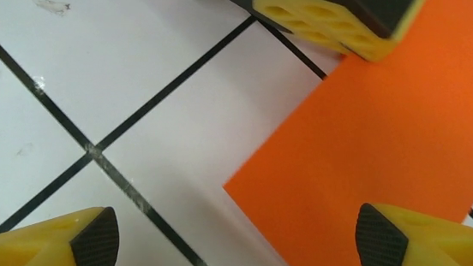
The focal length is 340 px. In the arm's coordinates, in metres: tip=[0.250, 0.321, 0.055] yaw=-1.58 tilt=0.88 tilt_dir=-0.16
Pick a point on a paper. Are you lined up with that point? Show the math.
Paper: at (402, 147)
Where the gripper would land if lowered straight down: (216, 229)
Offset right in the image: about 0.085 m
Offset up in the image: about 0.034 m
Image right, in the arm's axes = (cos(yaw), sin(yaw)) = (cos(-1.58), sin(-1.58)) = (-0.009, -1.000)
Image up, in the arm's axes = (-sin(yaw), cos(yaw)) = (1.000, -0.009)
Move = offset right * image right + offset up * image up = 0.085 * (-0.009, -1.000) + 0.034 * (1.000, -0.009) = (0.033, -0.085) m
Goal = tip + move = (0.250, 0.321) + (0.033, -0.085) = (0.283, 0.236) m
Length of the move = sqrt(0.033^2 + (-0.085)^2) = 0.091 m
Lined up (within 0.02 m)? 0.091 >= 0.02, so no
